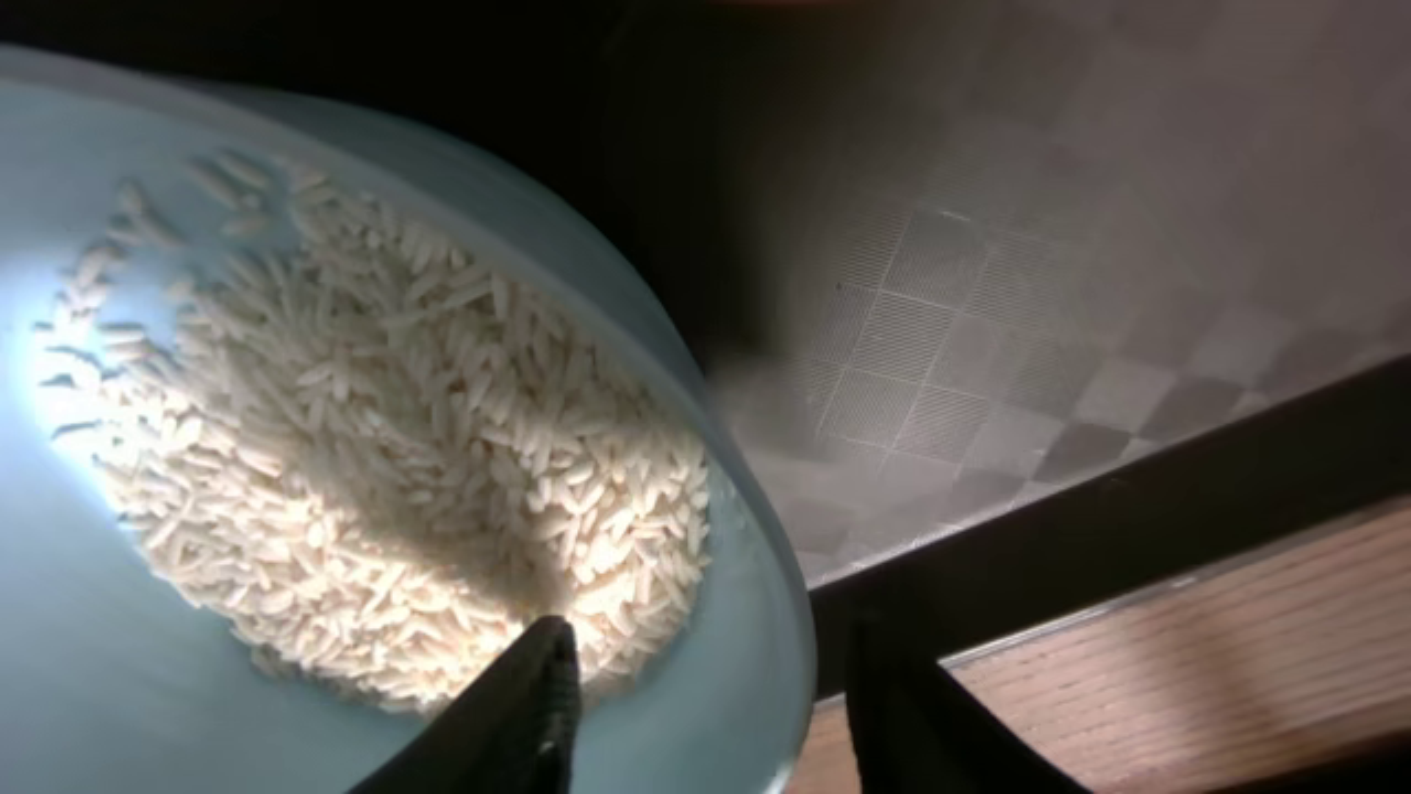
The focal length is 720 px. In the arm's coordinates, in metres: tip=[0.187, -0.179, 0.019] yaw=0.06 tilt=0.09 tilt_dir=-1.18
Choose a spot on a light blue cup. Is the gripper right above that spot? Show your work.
Light blue cup: pixel (144, 713)
Going straight down, the gripper lands at: (703, 601)
Error right in the image ≈ -0.085 m
Error up in the image ≈ -0.021 m
Image right, in the arm's axes = (cos(yaw), sin(yaw)) = (cos(0.06), sin(0.06)) = (0.998, 0.060)
Image up, in the arm's axes = (-sin(yaw), cos(yaw)) = (-0.060, 0.998)
Move = error right * image right + error up * image up = -0.085 * (0.998, 0.060) + (-0.021) * (-0.060, 0.998) = (-0.084, -0.026) m
New position = tip + move = (0.187, -0.179) + (-0.084, -0.026) = (0.103, -0.205) m
Length of the move = sqrt((-0.084)^2 + (-0.026)^2) = 0.088 m
Lined up (within 0.02 m)? 0.088 >= 0.02, so no
